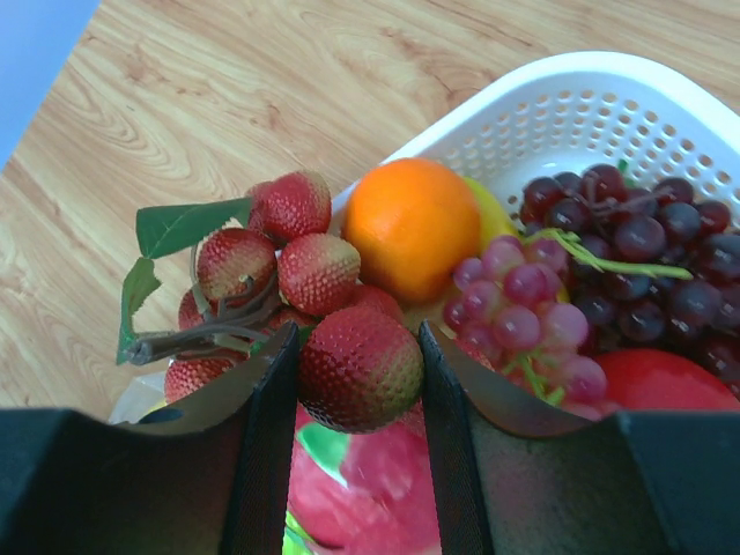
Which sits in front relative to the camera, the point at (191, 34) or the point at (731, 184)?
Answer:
the point at (731, 184)
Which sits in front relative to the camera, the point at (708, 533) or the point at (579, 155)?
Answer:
the point at (708, 533)
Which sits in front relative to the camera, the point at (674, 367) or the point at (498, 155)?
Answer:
the point at (674, 367)
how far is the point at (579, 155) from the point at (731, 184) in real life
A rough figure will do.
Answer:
approximately 10 cm
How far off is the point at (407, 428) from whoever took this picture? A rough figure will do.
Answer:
approximately 17 cm
